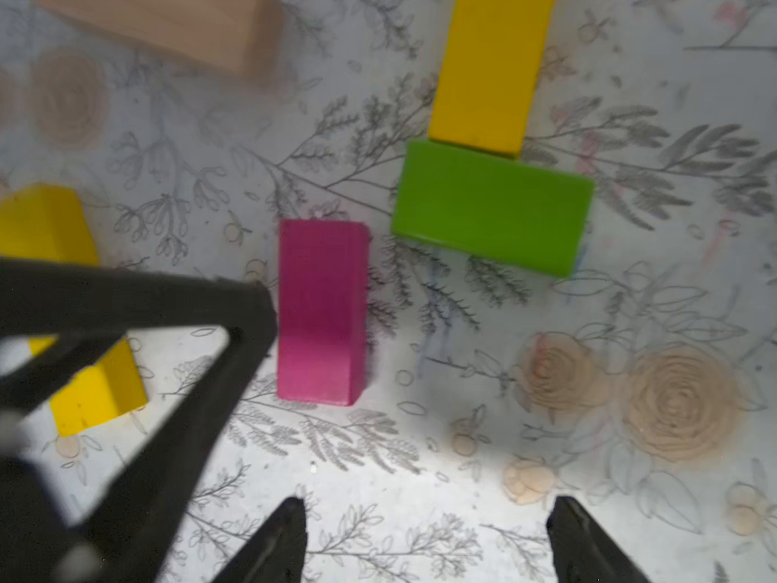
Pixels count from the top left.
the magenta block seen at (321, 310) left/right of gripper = Left
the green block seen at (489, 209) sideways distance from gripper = Right: 18 mm
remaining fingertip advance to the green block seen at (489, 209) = 56 mm
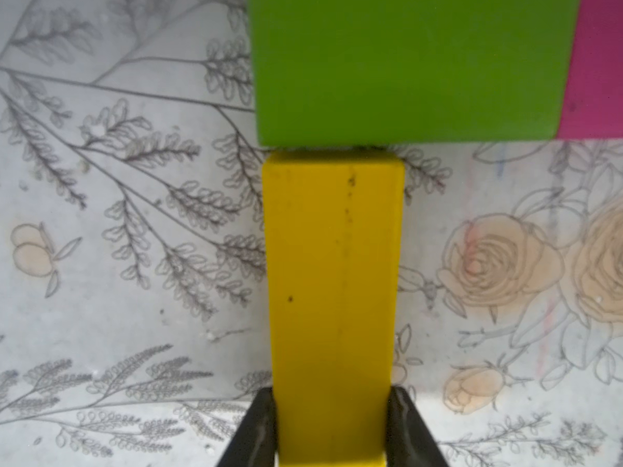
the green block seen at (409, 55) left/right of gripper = Right
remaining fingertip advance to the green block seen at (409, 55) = 8 mm
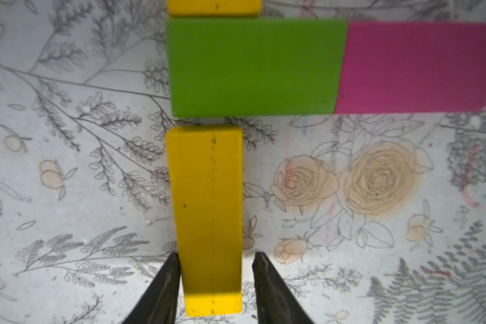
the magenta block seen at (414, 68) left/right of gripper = Right
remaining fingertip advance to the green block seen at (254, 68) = 8 mm
